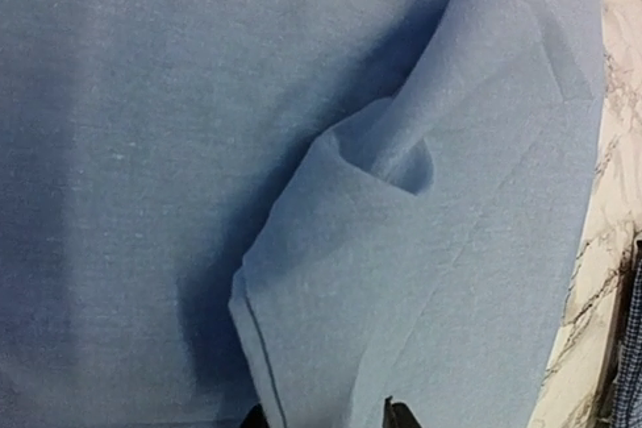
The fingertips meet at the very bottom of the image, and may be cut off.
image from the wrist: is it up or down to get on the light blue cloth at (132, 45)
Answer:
Up, as the camera sees it.
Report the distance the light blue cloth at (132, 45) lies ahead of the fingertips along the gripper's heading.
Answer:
The light blue cloth at (132, 45): 2.9 cm.
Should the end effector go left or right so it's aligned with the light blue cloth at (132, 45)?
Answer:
Left.
